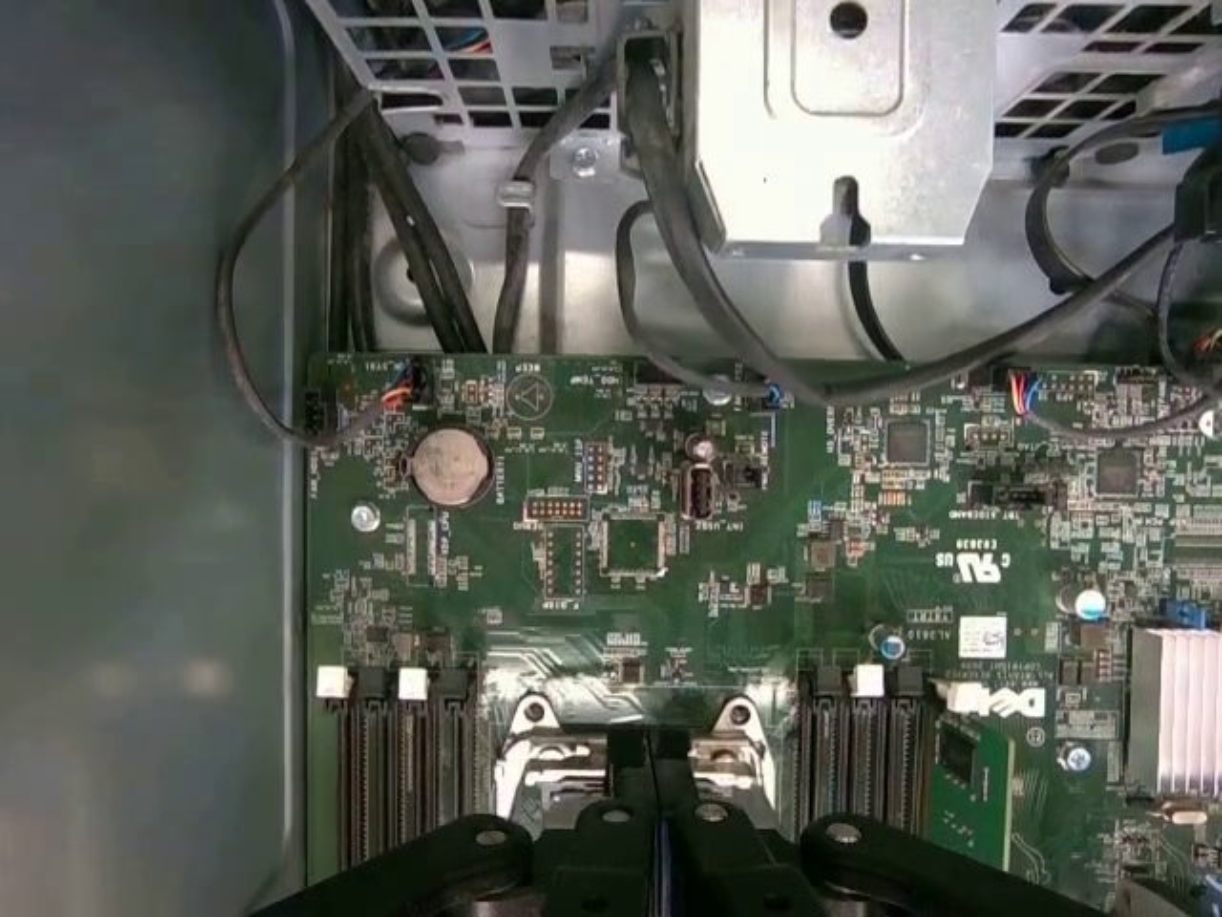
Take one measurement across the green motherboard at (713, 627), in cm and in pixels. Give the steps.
Real span: about 22.6 cm
Endpoints: (307, 615), (1130, 640)
Span in pixels = sqrt((1130 - 307)^2 + (640 - 615)^2) = 823 px
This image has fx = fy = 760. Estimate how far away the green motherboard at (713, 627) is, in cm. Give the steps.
Depth = focal length * real span / span in pixels = 760 * 22.6 / 823 = 20.9 cm
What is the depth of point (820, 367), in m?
0.20
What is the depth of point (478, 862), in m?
0.10
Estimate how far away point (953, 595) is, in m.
0.21
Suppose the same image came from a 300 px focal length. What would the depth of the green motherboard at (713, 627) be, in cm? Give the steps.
Depth = focal length * real span / span in pixels = 300 * 22.6 / 823 = 8.2 cm
